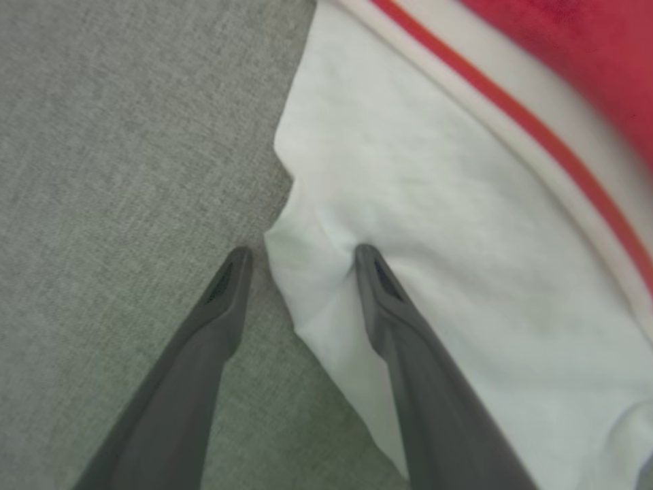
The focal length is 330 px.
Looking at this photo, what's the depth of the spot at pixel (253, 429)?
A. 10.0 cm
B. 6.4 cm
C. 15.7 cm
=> A.
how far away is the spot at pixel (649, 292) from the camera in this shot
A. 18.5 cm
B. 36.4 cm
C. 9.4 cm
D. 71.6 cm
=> C.
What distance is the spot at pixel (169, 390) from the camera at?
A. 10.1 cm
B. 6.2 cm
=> B.
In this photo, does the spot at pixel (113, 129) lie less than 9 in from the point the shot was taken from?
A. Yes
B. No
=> A.
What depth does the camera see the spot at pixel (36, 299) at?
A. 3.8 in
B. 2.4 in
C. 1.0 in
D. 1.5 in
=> A.
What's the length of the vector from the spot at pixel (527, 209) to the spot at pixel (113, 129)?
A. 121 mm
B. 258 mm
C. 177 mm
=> A.
